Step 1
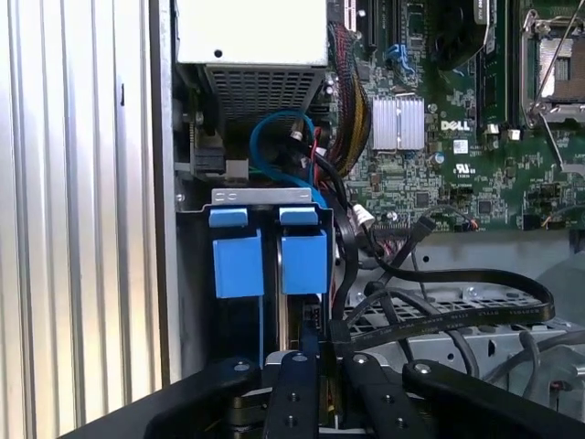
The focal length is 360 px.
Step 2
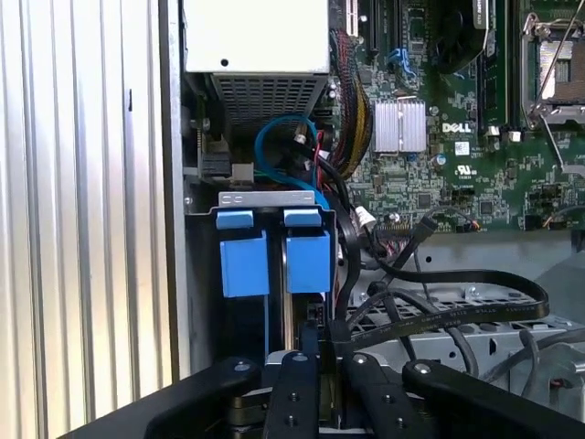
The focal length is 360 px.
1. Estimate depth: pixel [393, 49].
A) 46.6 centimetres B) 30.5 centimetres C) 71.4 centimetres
B)
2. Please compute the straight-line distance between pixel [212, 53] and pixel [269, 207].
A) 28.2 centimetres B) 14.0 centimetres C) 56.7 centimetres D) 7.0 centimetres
D)
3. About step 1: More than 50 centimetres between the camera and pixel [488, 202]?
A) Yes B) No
B)
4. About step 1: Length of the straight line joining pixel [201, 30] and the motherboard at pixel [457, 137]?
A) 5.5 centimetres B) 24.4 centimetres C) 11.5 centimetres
B)
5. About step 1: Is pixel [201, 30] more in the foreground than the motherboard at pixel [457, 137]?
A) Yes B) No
A)
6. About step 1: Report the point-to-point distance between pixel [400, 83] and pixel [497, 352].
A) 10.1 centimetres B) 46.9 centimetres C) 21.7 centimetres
C)
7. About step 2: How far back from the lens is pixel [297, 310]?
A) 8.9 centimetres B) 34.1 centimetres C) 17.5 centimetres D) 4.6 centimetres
C)
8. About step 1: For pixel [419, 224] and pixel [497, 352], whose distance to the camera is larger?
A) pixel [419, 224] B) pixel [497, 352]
A)
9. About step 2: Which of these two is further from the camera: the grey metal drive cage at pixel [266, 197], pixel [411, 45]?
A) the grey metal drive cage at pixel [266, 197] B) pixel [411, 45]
B)
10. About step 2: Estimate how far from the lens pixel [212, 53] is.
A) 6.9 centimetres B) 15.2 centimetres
B)
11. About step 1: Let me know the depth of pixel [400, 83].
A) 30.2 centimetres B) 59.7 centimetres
A)
